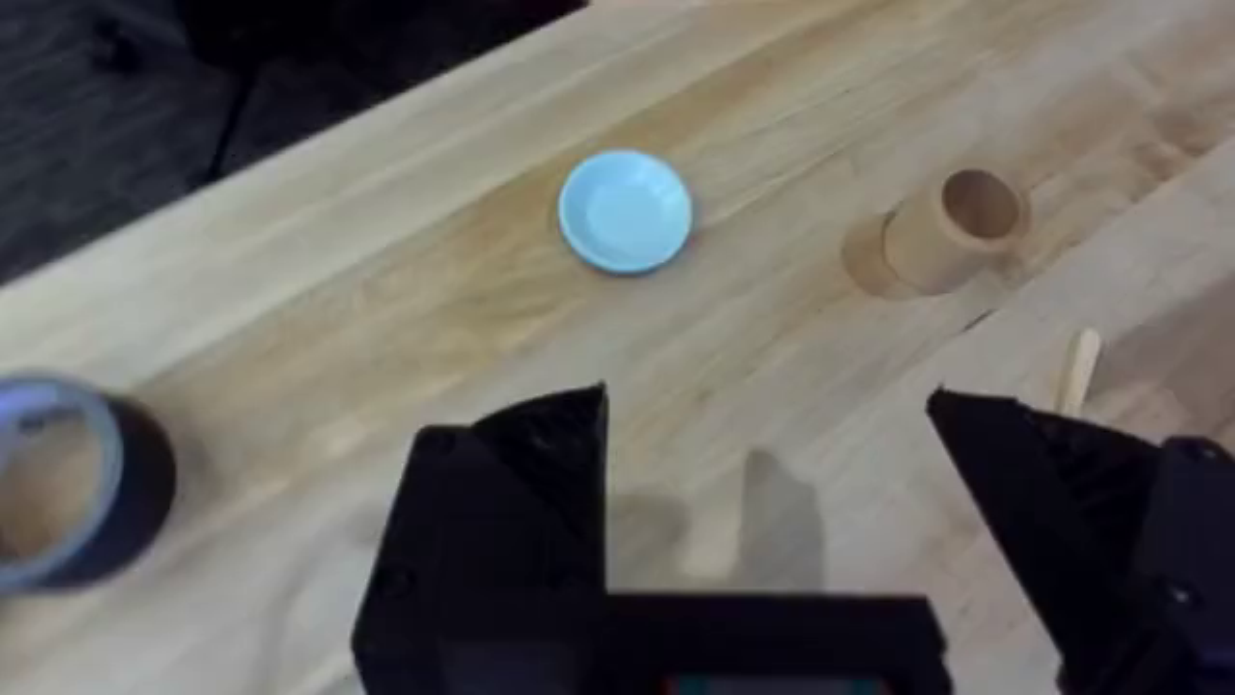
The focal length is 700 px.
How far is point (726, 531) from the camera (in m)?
0.377
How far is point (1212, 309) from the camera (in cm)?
44.5
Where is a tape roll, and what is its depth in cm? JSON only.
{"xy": [56, 479], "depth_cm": 35.7}
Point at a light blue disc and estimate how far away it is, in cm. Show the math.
Pixel: (626, 209)
Endpoints: (558, 196), (691, 229)
Size in the image = √((691 - 558)² + (229 - 196)²) = 137 px
True size ≈ 8.2 cm
Depth = focal length × true size / size in the image = 700 × 8.2 / 137 = 41.9 cm
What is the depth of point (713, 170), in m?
0.447
